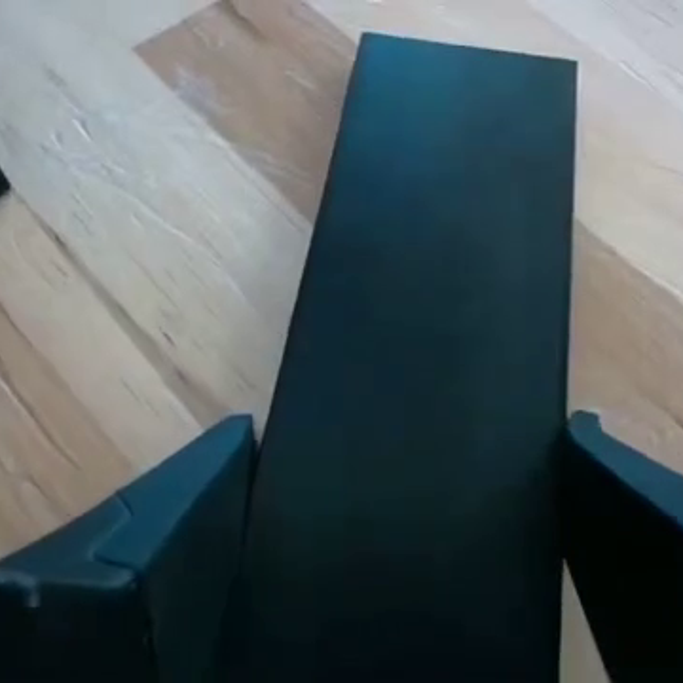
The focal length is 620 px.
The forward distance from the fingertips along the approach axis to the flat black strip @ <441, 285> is 8 millimeters.
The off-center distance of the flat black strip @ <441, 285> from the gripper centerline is 6 millimeters right.
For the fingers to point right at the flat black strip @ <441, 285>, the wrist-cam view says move up.
